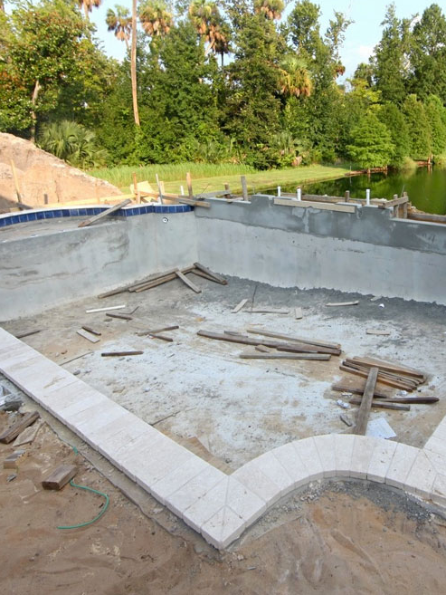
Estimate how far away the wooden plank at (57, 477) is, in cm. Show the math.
Edges: (45, 489), (74, 465)
Real size ≈ 26.4 cm
Size in pixels = √((74 − 45)² + (489 − 465)²) = 38 px
Focal length ≈ 440 px
Distance from the camera = focal length × real size / size in pixels = 440 × 26.4 / 38 = 305.7 cm
